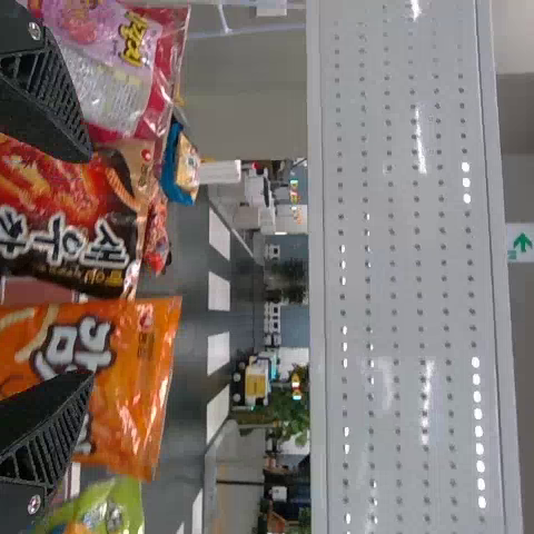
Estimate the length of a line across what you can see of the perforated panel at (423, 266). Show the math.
Physical size ~ 19.0 cm
Edge pixels: (309, 269), (506, 265)
Size in pixels = sqrt((506 - 309)**2 + (269 - 265)**2) = 197 px
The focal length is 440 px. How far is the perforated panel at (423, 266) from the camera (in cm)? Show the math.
Distance = focal length * physical size / size in pixels = 440 * 19.0 / 197 = 42.4 cm
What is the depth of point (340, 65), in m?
0.452
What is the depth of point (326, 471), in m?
0.407
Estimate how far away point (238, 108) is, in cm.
185.8
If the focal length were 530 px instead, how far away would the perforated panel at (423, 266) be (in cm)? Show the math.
Distance = focal length * physical size / size in pixels = 530 * 19.0 / 197 = 51.1 cm
